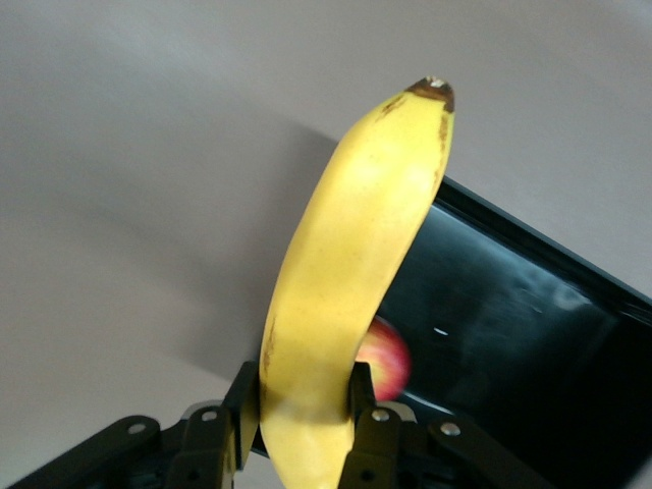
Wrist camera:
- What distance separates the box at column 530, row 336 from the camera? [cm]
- 39.0 cm
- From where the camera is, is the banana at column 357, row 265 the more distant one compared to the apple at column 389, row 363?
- Nope
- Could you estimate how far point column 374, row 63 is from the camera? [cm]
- 32.4 cm
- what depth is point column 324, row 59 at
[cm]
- 32.2 cm
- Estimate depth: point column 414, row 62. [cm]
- 32.5 cm
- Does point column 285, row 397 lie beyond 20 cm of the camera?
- Nope
